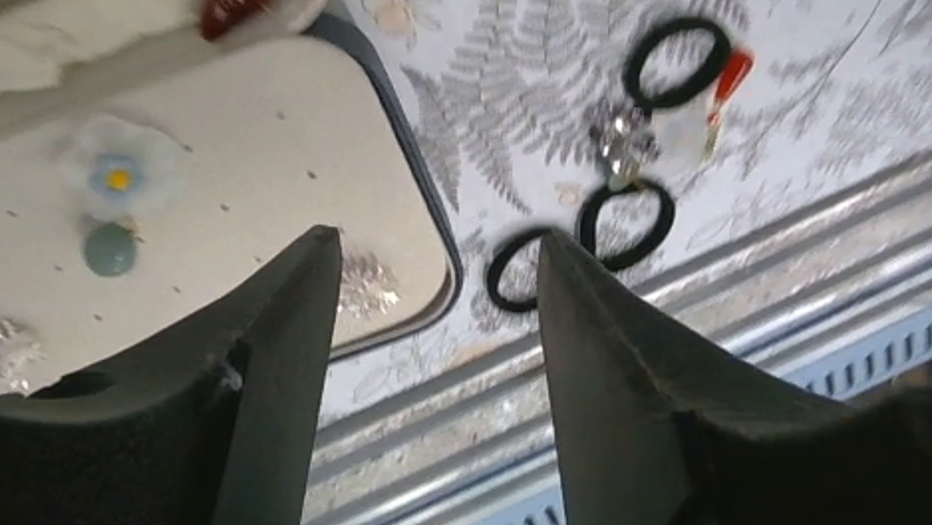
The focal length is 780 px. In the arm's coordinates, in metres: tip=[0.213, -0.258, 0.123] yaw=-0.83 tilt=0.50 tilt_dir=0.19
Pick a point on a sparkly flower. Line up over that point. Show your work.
Sparkly flower: at (118, 168)
Going straight down, the gripper lands at: (359, 104)
Gap right in the image ≈ -0.065 m
Gap up in the image ≈ -0.014 m
Image right, in the arm's axes = (cos(yaw), sin(yaw)) = (cos(-0.83), sin(-0.83)) = (0.675, -0.738)
Image up, in the arm's axes = (-sin(yaw), cos(yaw)) = (0.738, 0.675)
Move = gap right * image right + gap up * image up = -0.065 * (0.675, -0.738) + (-0.014) * (0.738, 0.675) = (-0.054, 0.039) m
New position = tip + move = (0.213, -0.258) + (-0.054, 0.039) = (0.159, -0.219) m
Length of the move = sqrt((-0.054)^2 + 0.039^2) = 0.067 m
Lined up before the move (within 0.02 m)? 0.067 >= 0.02, so no
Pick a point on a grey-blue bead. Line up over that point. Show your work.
Grey-blue bead: at (110, 249)
Going straight down, the gripper lands at: (359, 104)
Gap right in the image ≈ -0.071 m
Gap up in the image ≈ -0.038 m
Image right, in the arm's axes = (cos(yaw), sin(yaw)) = (cos(-0.83), sin(-0.83)) = (0.675, -0.738)
Image up, in the arm's axes = (-sin(yaw), cos(yaw)) = (0.738, 0.675)
Move = gap right * image right + gap up * image up = -0.071 * (0.675, -0.738) + (-0.038) * (0.738, 0.675) = (-0.076, 0.027) m
New position = tip + move = (0.213, -0.258) + (-0.076, 0.027) = (0.137, -0.231) m
Length of the move = sqrt((-0.076)^2 + 0.027^2) = 0.081 m
Lined up before the move (within 0.02 m)? 0.081 >= 0.02, so no
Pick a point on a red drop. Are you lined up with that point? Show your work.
Red drop: at (233, 0)
Going straight down, the gripper lands at: (359, 104)
Gap right in the image ≈ -0.030 m
Gap up in the image ≈ 0.030 m
Image right, in the arm's axes = (cos(yaw), sin(yaw)) = (cos(-0.83), sin(-0.83)) = (0.675, -0.738)
Image up, in the arm's axes = (-sin(yaw), cos(yaw)) = (0.738, 0.675)
Move = gap right * image right + gap up * image up = -0.030 * (0.675, -0.738) + 0.030 * (0.738, 0.675) = (0.002, 0.042) m
New position = tip + move = (0.213, -0.258) + (0.002, 0.042) = (0.215, -0.216) m
Length of the move = sqrt(0.002^2 + 0.042^2) = 0.042 m
Lined up (within 0.02 m)? 0.042 >= 0.02, so no
